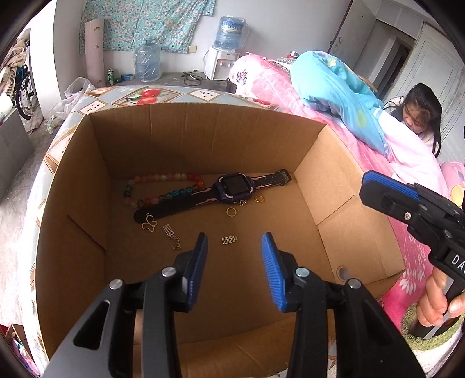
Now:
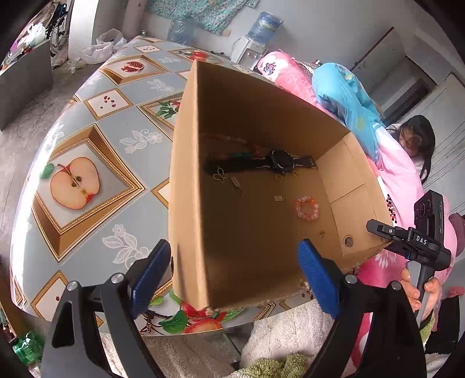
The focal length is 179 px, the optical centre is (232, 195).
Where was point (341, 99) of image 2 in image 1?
[332, 95]
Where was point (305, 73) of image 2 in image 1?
[283, 72]
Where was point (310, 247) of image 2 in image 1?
on the gripper
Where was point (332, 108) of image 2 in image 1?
[324, 108]
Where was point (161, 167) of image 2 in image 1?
hidden
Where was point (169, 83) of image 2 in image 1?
hidden
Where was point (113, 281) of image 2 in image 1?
on the gripper
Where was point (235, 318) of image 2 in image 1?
out of view
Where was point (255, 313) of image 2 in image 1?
out of view
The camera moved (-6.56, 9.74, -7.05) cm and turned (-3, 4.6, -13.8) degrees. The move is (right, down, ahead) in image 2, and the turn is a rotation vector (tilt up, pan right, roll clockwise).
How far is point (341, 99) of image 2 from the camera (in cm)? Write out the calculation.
In image 1: (332, 95)
Lens distortion: too large to triangulate
Depth ~ 41.9 cm
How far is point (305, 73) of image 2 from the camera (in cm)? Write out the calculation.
In image 1: (283, 72)
Lens distortion: too large to triangulate
Depth ~ 61.1 cm
